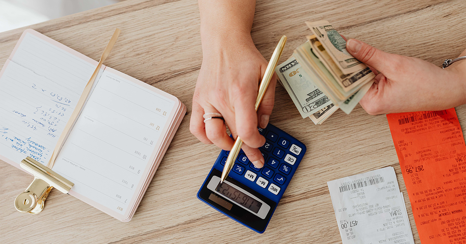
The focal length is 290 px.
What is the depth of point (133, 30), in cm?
34.0
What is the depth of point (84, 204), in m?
0.322
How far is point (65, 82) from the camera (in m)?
0.329
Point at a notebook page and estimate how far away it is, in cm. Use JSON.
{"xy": [114, 143], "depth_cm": 31.8}
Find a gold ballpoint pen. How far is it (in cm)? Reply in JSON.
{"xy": [258, 102], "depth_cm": 27.7}
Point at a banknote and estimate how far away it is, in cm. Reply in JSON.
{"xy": [330, 80], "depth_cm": 25.5}
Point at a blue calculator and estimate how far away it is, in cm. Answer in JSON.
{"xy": [253, 181], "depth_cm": 32.0}
